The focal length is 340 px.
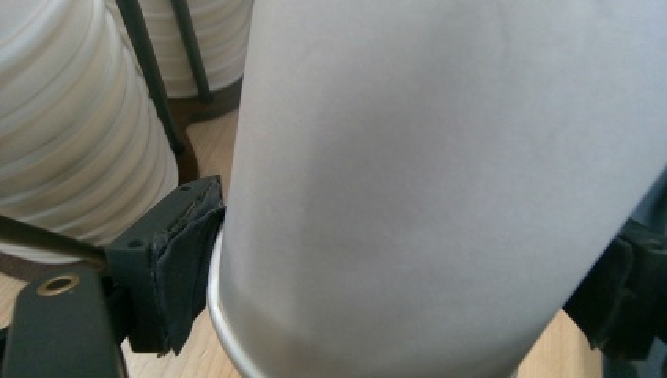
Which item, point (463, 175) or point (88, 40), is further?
point (88, 40)

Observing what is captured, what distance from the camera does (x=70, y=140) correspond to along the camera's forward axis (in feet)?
0.308

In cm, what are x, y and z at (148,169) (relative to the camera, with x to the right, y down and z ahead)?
(-7.7, -0.8, 14.3)

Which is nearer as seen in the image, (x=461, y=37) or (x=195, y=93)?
(x=461, y=37)

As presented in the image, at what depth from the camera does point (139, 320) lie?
0.065m

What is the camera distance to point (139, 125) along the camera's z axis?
0.421ft

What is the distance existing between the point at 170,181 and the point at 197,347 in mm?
82

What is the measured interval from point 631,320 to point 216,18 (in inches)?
7.19

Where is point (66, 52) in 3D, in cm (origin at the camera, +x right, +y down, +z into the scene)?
(-6.4, -3.3, 8.1)

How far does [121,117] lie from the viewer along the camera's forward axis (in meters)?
0.115

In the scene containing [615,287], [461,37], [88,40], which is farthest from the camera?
[88,40]

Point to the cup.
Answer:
[439, 172]

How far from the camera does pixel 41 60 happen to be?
7.5cm

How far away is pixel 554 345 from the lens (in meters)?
0.199

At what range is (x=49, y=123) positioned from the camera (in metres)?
0.085

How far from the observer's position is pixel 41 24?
0.072 m
